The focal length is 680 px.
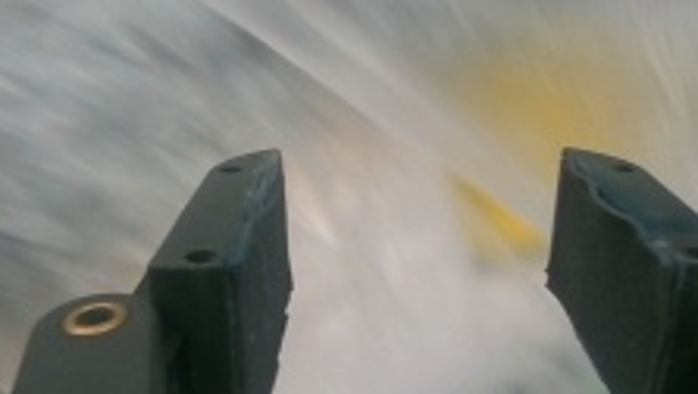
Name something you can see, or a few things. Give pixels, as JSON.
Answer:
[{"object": "blurred bag", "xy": [427, 48]}]

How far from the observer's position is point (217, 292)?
7.9cm

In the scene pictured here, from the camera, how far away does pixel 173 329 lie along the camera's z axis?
0.262 ft

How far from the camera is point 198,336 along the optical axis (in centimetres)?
8.0

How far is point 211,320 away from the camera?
0.079m
